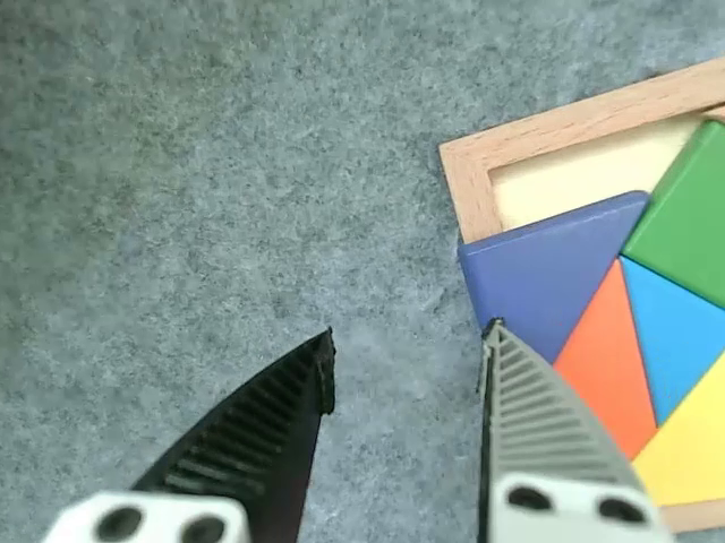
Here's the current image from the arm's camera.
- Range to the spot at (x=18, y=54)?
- 15.3 cm
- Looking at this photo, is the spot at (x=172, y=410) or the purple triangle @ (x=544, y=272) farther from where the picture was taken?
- the spot at (x=172, y=410)
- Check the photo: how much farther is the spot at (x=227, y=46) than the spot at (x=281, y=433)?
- 4.5 cm
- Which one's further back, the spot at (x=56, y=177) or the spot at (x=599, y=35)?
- the spot at (x=56, y=177)
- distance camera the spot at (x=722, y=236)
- 12.0 cm
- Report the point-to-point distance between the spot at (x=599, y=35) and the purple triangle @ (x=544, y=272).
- 5.9 cm
